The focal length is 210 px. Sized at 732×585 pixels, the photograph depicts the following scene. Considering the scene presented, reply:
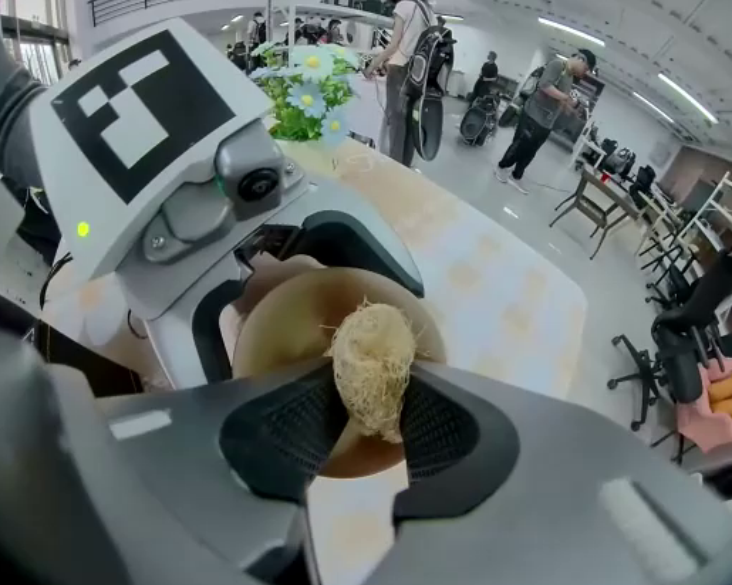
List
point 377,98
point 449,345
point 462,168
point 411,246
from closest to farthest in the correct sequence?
point 449,345
point 411,246
point 377,98
point 462,168

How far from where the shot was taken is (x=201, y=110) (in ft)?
0.234

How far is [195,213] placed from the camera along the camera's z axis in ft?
0.255

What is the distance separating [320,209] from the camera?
0.382ft

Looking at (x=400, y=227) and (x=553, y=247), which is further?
(x=553, y=247)

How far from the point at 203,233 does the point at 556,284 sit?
353mm

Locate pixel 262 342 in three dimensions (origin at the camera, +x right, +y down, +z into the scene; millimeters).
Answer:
(-67, 34, 134)

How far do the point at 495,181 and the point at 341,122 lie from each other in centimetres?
258.1

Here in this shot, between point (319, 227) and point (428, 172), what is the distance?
7.255ft

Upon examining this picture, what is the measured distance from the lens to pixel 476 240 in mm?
251

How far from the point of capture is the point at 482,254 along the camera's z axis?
0.239 meters

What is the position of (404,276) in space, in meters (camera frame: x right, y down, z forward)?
(0.027, -0.011, 0.149)

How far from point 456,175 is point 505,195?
56.6cm

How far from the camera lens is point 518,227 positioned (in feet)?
5.224

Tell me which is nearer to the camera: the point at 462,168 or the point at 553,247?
the point at 553,247

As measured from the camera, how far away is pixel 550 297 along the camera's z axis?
0.699 feet

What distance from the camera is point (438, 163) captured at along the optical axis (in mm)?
2013
